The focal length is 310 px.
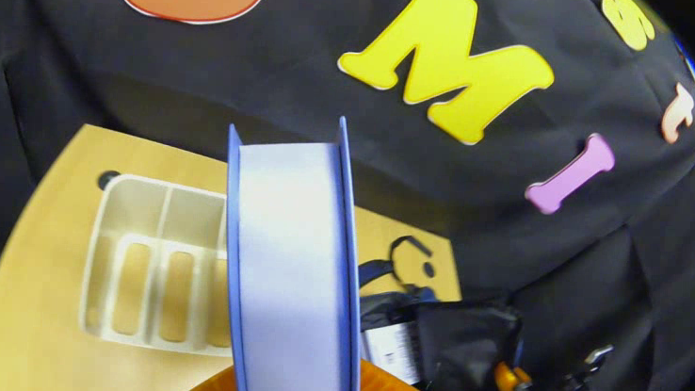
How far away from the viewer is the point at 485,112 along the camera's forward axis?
20.31 inches

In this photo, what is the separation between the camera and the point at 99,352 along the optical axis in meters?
0.259

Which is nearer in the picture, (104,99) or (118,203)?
(118,203)

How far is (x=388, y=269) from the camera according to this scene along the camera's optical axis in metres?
0.699

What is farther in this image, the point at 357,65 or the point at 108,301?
the point at 357,65

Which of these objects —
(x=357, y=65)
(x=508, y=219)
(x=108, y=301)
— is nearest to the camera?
(x=108, y=301)

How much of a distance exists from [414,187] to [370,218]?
0.167 metres

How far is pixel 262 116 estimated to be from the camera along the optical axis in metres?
0.526

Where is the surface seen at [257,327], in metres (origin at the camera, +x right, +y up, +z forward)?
(-0.028, -0.048, 0.083)

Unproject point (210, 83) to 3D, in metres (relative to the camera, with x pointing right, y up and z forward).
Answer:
(-0.229, 0.234, 0.455)

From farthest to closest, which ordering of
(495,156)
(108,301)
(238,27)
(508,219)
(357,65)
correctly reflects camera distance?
1. (508,219)
2. (495,156)
3. (357,65)
4. (238,27)
5. (108,301)

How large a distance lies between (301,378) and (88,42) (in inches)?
24.97

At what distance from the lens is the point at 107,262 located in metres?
0.320

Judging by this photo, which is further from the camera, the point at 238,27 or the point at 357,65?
the point at 357,65

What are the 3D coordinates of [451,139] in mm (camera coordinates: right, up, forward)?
(215, 132, 580)

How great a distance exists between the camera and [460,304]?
525 millimetres

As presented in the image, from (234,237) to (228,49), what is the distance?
45.5cm

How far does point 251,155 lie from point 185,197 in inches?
11.73

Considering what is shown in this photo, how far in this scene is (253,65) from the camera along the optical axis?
1.438 ft

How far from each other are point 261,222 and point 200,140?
0.558 m

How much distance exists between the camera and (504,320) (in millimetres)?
465

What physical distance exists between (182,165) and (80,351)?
1.494 ft

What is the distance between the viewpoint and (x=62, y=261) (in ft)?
0.977
